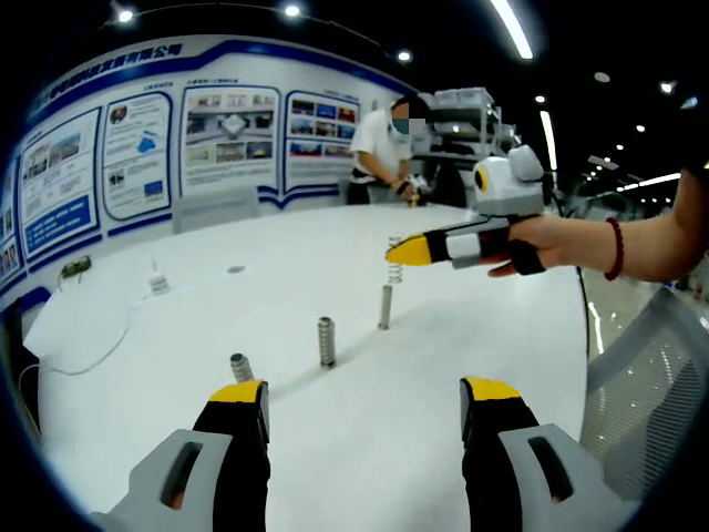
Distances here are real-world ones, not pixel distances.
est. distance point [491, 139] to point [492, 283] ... 3.23 meters
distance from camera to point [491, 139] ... 2.53 meters
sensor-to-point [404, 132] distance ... 1.30 meters
